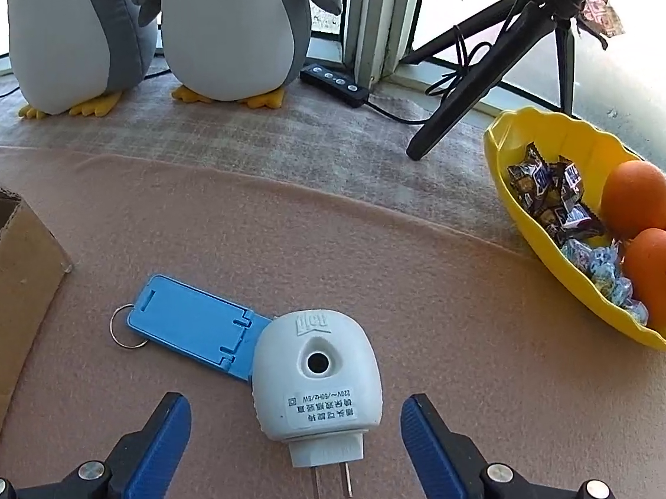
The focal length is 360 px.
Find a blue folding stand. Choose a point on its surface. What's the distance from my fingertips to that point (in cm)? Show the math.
Where the fingertips would meet: pixel (297, 402), depth ≈ 12.9 cm
Blue folding stand: pixel (193, 324), depth ≈ 18.3 cm
Ahead = object depth - fingertip depth = 18.3 - 12.9 = 5.4 cm
Right of the fingertips ≈ -5.4 cm
Down from the fingertips ≈ -2.5 cm
Straight-line distance = sqrt(ahead^2 + right^2 + down^2) = sqrt(5.4^2 + (-5.4)^2 + (-2.5)^2) = 8.0 cm
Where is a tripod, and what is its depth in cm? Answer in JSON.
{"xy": [487, 63], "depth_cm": 18.1}
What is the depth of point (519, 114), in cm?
21.4
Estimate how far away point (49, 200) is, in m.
0.232
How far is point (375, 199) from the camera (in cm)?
23.3
